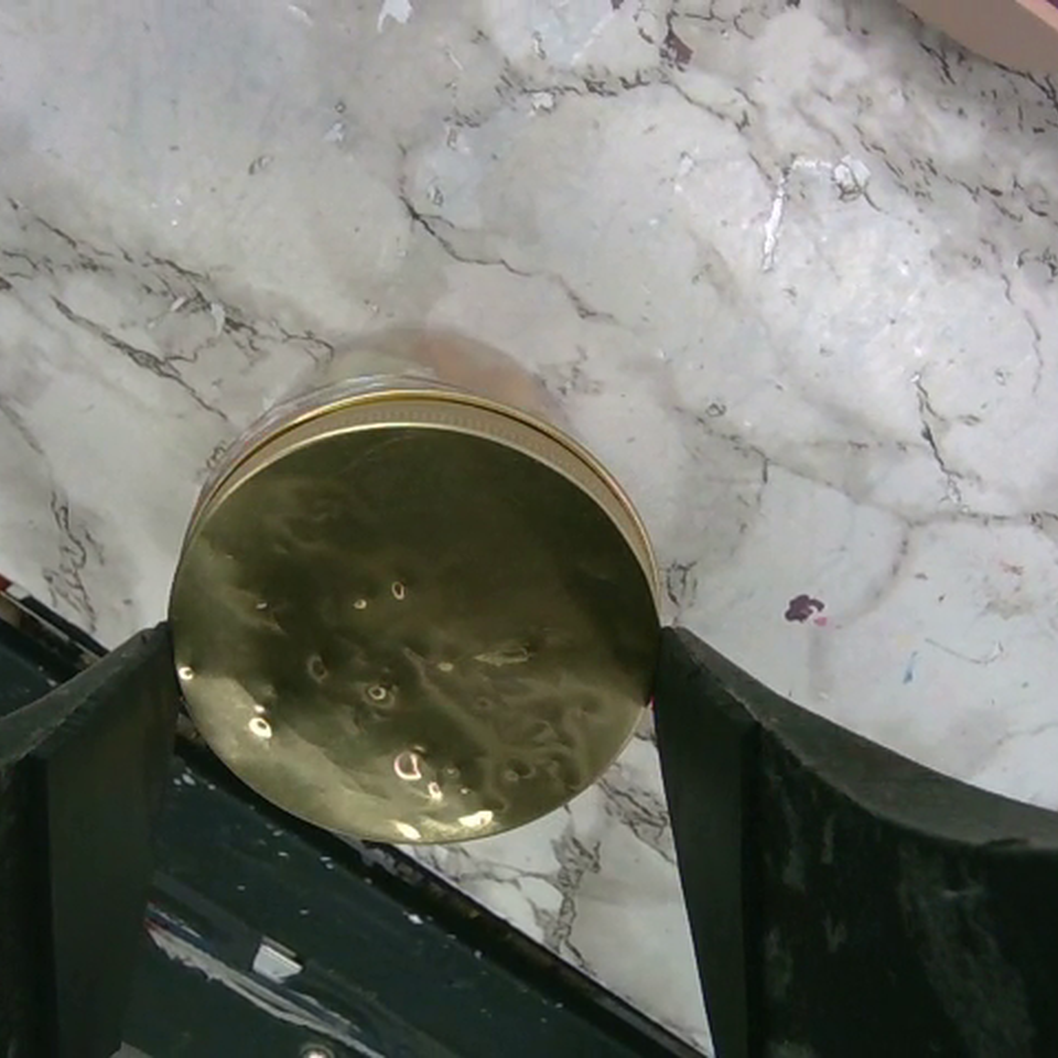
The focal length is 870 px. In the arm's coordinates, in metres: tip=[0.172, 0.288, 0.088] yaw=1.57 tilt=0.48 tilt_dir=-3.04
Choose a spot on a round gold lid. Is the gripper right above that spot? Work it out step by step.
Round gold lid: pixel (415, 607)
Going straight down, the gripper lands at: (429, 648)
Offset right in the picture ≈ -0.001 m
Offset up in the picture ≈ 0.011 m
Picture right, in the arm's axes = (cos(yaw), sin(yaw)) = (cos(1.57), sin(1.57)) = (0.001, 1.000)
Picture up, in the arm's axes = (-sin(yaw), cos(yaw)) = (-1.000, 0.001)
Move = offset right * picture right + offset up * picture up = -0.001 * (0.001, 1.000) + 0.011 * (-1.000, 0.001) = (-0.011, -0.001) m
Target = tip + move = (0.172, 0.288) + (-0.011, -0.001) = (0.161, 0.287) m
Distance to move = sqrt((-0.011)^2 + (-0.001)^2) = 0.011 m
Lined up (within 0.02 m)? 0.011 < 0.02, so yes
